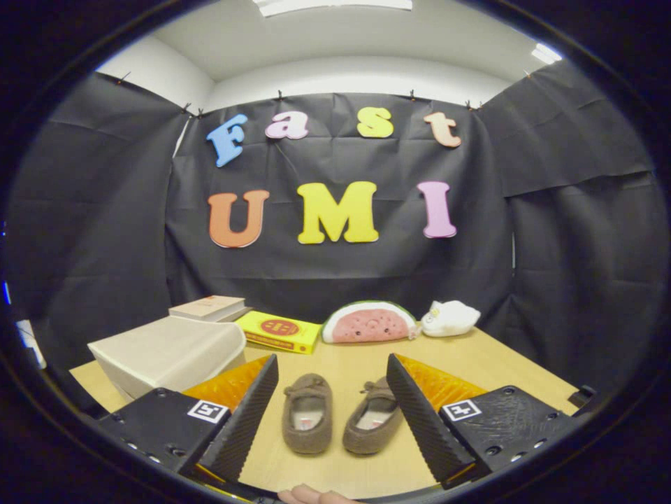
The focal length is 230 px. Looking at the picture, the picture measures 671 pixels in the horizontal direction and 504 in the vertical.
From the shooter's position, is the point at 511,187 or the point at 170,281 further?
the point at 170,281

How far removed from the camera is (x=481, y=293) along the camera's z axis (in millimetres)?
943

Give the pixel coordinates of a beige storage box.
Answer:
[169,353]

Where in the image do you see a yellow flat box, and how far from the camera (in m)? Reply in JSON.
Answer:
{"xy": [279, 331], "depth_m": 0.634}

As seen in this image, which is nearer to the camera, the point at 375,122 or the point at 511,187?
the point at 511,187

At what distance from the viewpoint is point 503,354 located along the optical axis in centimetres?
43.0

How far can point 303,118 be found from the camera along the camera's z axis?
1040 mm

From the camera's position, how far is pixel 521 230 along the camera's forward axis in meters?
0.832

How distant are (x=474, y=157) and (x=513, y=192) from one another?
0.306 meters

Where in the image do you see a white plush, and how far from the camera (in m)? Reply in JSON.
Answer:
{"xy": [451, 317], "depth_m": 0.630}

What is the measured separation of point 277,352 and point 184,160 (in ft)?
4.354

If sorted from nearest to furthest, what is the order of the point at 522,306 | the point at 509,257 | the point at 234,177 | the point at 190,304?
the point at 190,304 → the point at 522,306 → the point at 509,257 → the point at 234,177

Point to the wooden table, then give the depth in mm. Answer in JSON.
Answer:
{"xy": [500, 363], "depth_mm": 388}

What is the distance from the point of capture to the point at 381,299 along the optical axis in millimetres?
992

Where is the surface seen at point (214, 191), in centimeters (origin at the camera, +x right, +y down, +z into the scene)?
(-66.3, -38.4, 107.2)

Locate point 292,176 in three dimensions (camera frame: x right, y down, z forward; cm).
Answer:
(-21.2, -42.4, 104.0)

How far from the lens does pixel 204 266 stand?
101.6cm

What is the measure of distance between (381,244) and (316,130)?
0.770 metres

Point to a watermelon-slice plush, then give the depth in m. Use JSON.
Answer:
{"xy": [368, 322], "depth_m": 0.657}

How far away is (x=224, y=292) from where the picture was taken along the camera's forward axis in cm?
100.7

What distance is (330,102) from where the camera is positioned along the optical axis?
1.026 m

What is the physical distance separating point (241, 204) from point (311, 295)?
24.74 inches

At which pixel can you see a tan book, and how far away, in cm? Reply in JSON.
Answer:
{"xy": [209, 306], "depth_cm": 67.9}
